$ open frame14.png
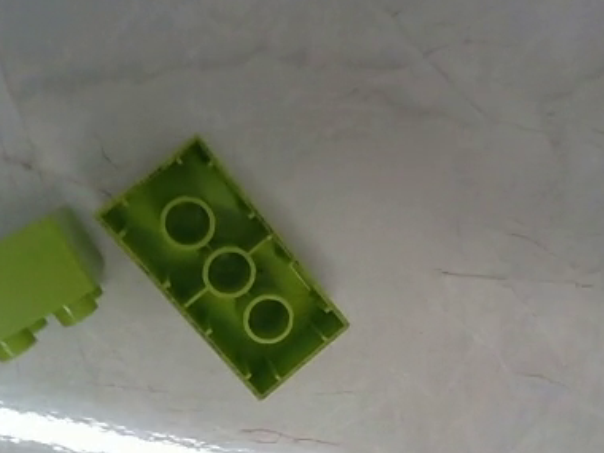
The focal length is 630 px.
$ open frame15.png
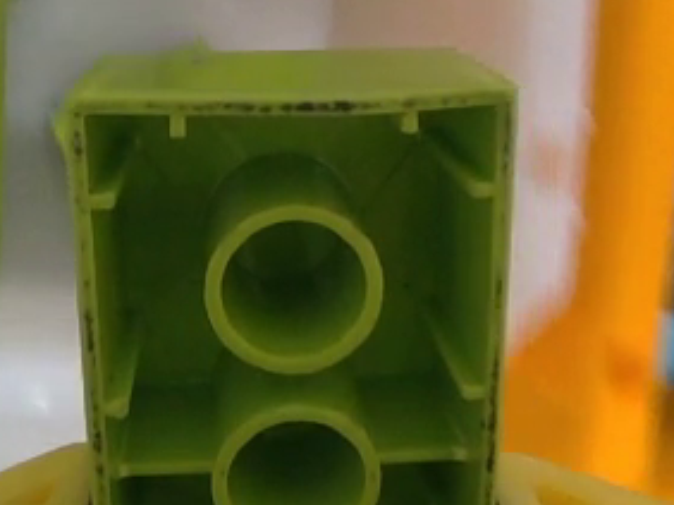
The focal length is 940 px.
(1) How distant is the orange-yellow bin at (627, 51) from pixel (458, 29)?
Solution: About 2.5 centimeters
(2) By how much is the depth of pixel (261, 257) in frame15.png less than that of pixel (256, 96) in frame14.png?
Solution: 9.8 centimeters
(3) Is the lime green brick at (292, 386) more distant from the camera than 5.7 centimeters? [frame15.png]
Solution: Yes
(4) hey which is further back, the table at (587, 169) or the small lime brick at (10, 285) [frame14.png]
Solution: The table
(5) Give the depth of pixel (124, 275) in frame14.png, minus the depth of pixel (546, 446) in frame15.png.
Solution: 2.5 centimeters
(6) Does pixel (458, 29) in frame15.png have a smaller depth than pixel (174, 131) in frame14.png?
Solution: Yes
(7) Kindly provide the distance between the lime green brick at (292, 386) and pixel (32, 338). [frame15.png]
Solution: About 12.2 centimeters
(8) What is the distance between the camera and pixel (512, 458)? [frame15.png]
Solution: About 8.9 centimeters
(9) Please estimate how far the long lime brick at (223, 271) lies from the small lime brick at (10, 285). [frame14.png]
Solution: About 4.9 centimeters
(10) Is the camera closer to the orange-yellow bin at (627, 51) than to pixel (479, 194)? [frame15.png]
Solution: No
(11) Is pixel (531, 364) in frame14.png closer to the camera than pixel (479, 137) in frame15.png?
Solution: No
